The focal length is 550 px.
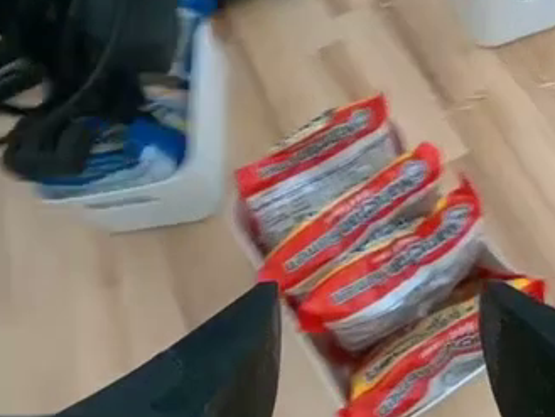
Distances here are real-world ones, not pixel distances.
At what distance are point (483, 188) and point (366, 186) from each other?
144mm

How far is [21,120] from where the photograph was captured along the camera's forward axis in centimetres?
36.2

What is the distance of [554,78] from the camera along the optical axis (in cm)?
45.7

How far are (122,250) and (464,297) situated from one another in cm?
31.2

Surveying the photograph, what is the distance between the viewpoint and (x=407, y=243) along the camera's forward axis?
32.4cm

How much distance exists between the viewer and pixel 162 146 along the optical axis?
1.418ft

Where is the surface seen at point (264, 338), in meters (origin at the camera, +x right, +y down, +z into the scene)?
(-0.002, 0.020, 0.087)

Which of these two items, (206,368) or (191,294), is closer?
(206,368)

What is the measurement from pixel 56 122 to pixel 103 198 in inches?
4.11

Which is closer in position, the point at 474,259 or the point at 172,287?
the point at 474,259

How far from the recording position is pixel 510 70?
47.4cm

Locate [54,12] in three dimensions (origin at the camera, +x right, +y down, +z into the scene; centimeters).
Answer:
(-13.0, -11.5, 33.6)

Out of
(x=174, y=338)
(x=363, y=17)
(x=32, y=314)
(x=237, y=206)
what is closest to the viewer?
(x=237, y=206)

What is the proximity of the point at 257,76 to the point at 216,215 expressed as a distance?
0.504 ft

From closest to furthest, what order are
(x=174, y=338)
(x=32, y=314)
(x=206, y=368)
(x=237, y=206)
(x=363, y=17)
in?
(x=206, y=368), (x=237, y=206), (x=174, y=338), (x=32, y=314), (x=363, y=17)

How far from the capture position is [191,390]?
2.54 inches

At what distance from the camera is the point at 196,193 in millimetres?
460

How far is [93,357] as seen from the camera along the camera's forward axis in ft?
1.516

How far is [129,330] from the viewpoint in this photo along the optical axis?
1.522ft

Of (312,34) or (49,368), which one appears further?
(312,34)

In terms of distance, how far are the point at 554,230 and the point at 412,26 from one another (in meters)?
0.248

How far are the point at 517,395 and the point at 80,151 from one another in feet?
1.044

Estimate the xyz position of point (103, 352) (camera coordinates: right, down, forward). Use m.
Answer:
(-0.140, 0.117, 0.462)
